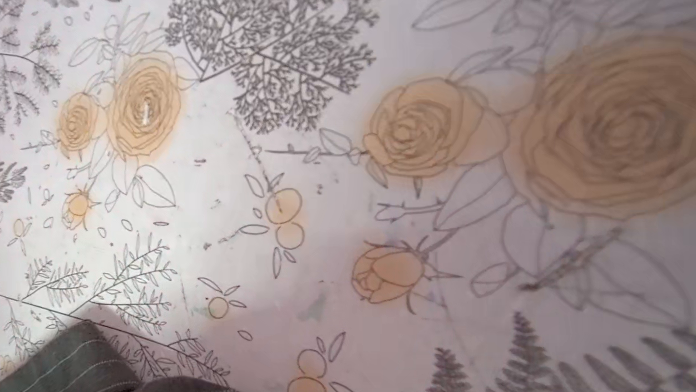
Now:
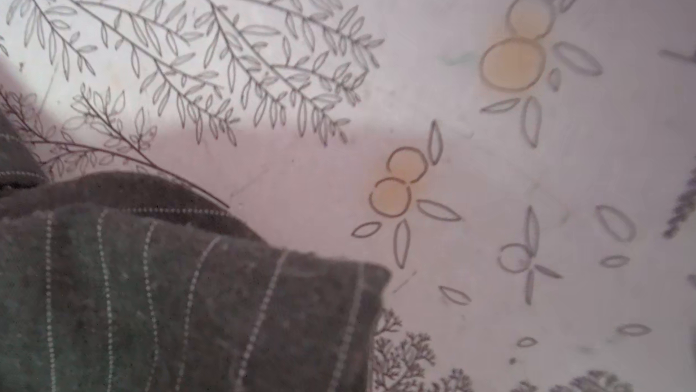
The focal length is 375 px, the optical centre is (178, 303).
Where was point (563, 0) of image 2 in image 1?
[329, 355]
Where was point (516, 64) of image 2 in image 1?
out of view
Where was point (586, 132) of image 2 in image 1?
out of view
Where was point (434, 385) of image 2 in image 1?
out of view
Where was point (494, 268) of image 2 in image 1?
out of view
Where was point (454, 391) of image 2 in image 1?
out of view
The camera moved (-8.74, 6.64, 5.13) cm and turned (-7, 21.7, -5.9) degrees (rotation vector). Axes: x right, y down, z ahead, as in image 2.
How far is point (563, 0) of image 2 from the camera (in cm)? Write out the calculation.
Same point in image 1: (329, 355)
Lens distortion: small, but non-square pixels can throw off triangulation
Depth by eye ~ 8.4 cm
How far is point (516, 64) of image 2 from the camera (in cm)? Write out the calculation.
Same point in image 1: out of view, so can't triangulate
Depth by eye ~ 8.7 cm
